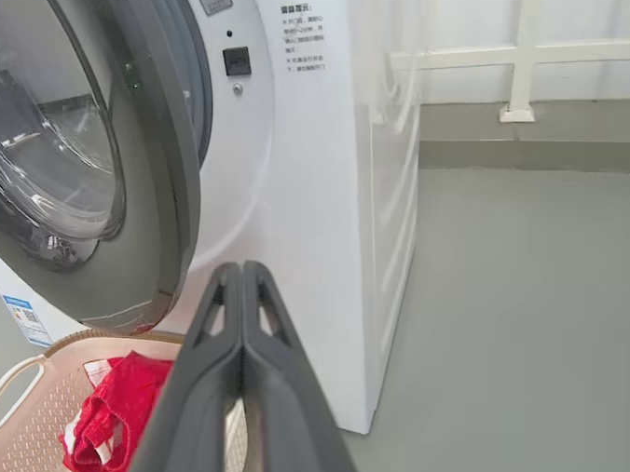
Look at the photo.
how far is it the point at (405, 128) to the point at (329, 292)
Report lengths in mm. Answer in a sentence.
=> The direct distance between the point at (405, 128) and the point at (329, 292) works out to 310 millimetres.
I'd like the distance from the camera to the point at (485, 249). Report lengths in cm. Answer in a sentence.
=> Relative to the camera, the point at (485, 249) sits at a depth of 98.6 centimetres.
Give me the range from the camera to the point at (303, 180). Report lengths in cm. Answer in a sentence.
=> Measured from the camera, the point at (303, 180) is 42.9 centimetres away.
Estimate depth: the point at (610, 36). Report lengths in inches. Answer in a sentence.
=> Along the camera's viewing axis, the point at (610, 36) is 48.1 inches out.
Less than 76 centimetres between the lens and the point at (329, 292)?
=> Yes.
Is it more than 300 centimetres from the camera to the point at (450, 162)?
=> No.
